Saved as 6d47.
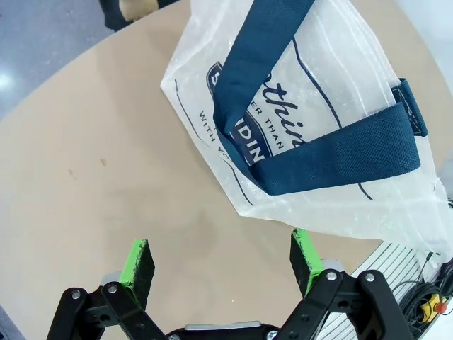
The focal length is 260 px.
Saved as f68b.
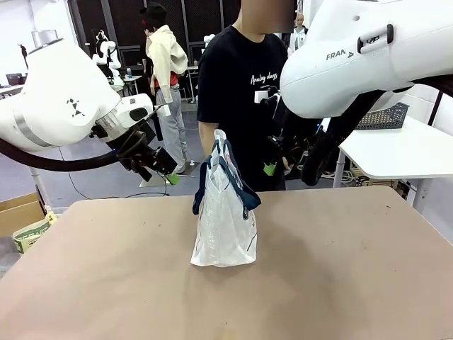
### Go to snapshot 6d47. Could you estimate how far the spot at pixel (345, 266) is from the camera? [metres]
0.415 metres.

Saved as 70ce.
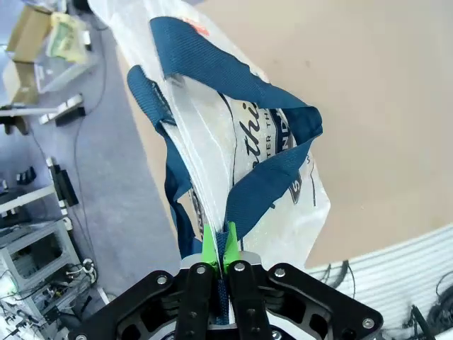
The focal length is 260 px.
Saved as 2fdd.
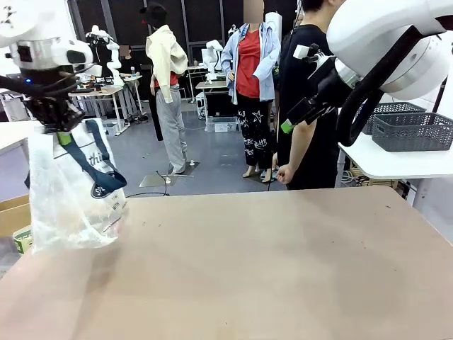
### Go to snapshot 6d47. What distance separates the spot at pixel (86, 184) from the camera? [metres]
0.358 metres.

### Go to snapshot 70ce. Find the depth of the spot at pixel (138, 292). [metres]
0.094 metres.

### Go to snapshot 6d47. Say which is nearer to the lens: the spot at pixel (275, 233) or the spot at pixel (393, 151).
The spot at pixel (393, 151).

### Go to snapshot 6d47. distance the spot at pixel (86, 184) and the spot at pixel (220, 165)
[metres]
0.213 metres.

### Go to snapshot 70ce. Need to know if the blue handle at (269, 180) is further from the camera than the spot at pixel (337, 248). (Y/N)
N.

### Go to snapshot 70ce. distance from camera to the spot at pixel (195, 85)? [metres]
0.134 metres.

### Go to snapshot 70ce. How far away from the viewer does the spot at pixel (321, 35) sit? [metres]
0.412 metres.

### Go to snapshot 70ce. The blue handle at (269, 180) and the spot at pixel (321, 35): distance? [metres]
0.370 metres.

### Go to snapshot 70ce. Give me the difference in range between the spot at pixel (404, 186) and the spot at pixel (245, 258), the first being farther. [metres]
0.318 metres.

